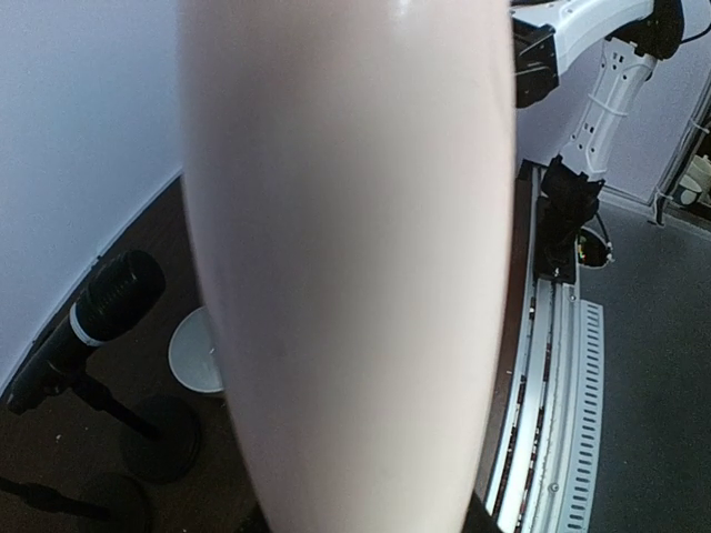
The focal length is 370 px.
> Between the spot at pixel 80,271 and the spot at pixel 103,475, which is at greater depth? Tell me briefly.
My answer is the spot at pixel 80,271.
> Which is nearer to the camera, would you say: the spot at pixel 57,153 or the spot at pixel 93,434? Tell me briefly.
The spot at pixel 93,434 is closest.
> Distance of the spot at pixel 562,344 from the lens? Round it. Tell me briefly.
About 0.45m from the camera.
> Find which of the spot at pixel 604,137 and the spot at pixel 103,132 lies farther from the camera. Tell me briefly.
Looks like the spot at pixel 103,132.
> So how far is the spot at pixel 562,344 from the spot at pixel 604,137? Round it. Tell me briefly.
Just about 0.28m.
